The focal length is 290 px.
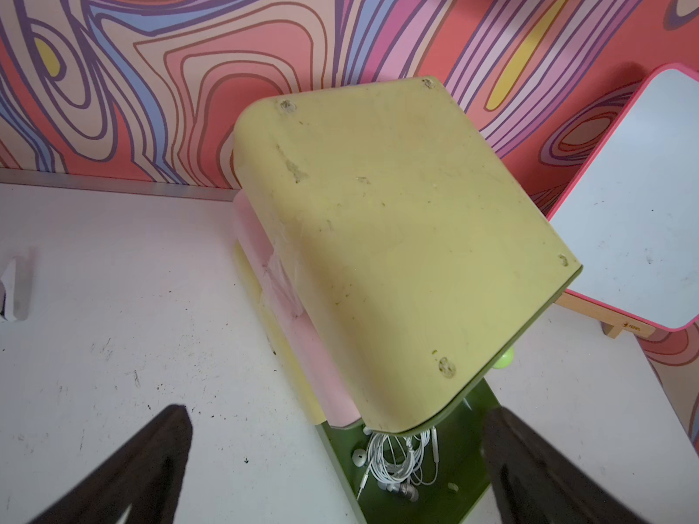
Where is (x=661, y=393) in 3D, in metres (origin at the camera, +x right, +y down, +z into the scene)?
(0.535, 0.211, 0.516)

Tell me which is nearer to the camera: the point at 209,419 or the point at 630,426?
the point at 209,419

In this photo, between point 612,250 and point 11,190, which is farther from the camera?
point 612,250

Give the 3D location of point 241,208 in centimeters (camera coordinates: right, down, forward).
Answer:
(-9.0, -4.2, 24.1)

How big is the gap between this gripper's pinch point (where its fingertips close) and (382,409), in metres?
0.06

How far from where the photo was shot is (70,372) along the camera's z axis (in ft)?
0.89

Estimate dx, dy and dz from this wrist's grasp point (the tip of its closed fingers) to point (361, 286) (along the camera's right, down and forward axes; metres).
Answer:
(0.008, -0.038, 0.054)

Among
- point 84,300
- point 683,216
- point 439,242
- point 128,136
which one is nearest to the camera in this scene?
point 439,242

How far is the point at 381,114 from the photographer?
0.683 feet

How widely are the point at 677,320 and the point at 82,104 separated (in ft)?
2.88

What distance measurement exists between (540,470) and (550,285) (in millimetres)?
156

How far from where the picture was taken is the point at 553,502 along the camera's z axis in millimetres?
67

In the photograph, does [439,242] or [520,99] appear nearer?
[439,242]

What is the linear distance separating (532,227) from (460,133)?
0.285ft

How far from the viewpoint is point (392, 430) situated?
0.478ft

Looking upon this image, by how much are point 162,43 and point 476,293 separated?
33.7 cm

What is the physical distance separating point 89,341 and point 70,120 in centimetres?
22.3

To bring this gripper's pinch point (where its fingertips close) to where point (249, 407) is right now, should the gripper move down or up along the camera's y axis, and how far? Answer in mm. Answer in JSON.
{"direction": "down", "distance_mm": 94}

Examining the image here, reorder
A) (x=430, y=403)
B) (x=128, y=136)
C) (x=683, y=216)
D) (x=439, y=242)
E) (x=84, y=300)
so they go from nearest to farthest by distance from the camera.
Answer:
(x=430, y=403), (x=439, y=242), (x=84, y=300), (x=128, y=136), (x=683, y=216)

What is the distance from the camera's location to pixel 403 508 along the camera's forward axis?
31.6 centimetres

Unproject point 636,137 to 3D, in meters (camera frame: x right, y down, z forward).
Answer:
(0.352, -0.143, 0.364)

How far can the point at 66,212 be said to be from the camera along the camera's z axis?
0.33 m

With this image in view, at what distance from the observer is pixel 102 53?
10.39 inches

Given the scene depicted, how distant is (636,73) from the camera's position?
37.8cm

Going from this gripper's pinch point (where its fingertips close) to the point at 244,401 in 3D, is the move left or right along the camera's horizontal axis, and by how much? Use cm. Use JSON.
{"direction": "left", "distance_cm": 10.9}

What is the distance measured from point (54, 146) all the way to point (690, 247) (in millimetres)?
851

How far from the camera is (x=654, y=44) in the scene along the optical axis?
13.72 inches
